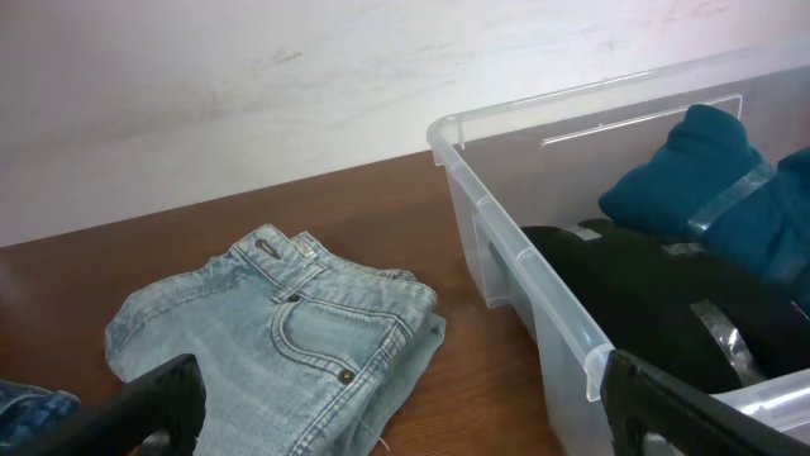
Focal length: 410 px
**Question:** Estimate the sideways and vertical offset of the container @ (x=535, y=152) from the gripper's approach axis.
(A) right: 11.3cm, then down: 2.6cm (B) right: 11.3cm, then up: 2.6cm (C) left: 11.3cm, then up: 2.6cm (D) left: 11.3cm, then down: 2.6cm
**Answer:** (A)

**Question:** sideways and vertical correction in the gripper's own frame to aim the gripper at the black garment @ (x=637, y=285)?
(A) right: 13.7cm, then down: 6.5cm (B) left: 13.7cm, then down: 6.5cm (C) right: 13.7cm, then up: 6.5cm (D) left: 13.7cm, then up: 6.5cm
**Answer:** (A)

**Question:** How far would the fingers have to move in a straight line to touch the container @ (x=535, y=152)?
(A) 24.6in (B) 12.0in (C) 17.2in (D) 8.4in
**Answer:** (B)

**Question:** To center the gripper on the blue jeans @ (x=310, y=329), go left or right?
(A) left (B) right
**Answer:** (A)

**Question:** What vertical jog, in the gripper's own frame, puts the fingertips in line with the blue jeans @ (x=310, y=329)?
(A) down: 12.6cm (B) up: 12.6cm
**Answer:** (A)

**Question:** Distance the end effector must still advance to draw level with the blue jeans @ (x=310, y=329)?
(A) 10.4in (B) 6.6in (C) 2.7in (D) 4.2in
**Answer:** (B)

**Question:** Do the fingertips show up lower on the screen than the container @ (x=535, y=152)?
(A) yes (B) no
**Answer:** (A)

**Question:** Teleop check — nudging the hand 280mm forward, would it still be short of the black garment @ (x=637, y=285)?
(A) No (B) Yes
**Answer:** (A)

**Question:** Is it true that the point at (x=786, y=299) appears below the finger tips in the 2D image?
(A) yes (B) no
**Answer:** (B)

